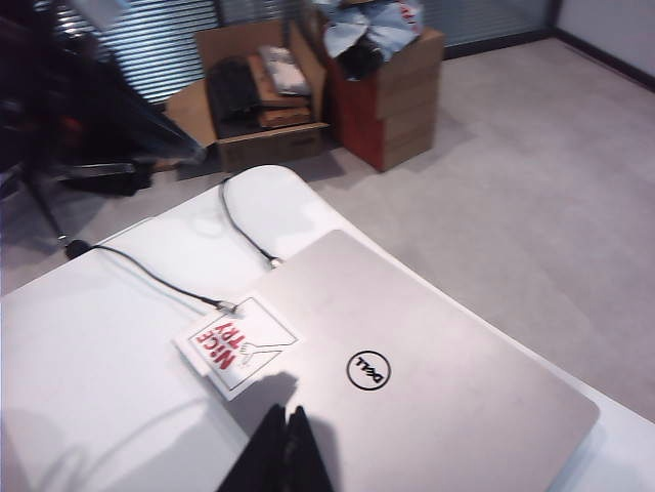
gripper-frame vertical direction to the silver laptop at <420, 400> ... Down.
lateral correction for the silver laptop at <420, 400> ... Right.
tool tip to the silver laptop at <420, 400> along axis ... 8.4 in.
